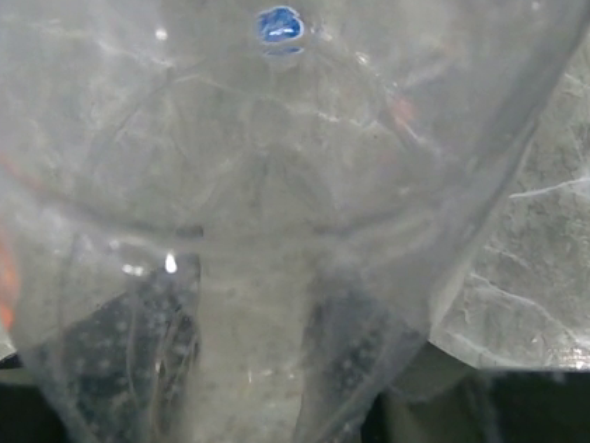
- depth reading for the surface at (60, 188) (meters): 0.31
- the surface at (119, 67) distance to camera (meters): 0.32
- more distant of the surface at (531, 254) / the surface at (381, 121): surface at (381, 121)
